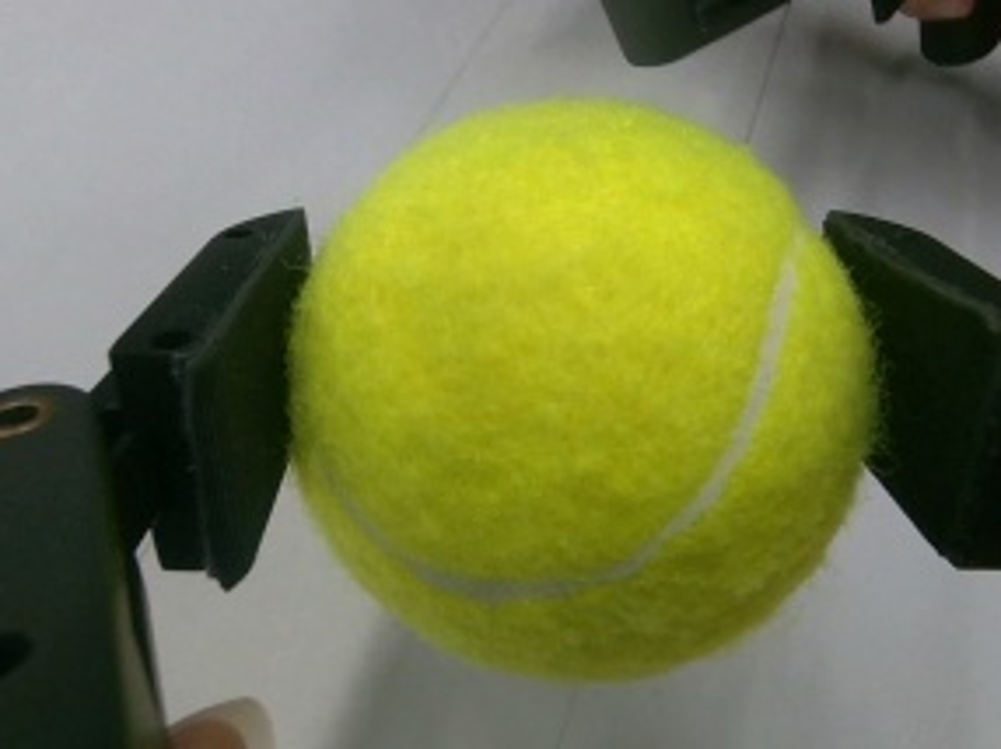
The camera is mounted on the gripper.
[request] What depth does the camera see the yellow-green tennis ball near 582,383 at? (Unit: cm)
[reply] Around 7.5 cm
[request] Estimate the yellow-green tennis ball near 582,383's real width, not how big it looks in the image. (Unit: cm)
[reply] Around 6.7 cm
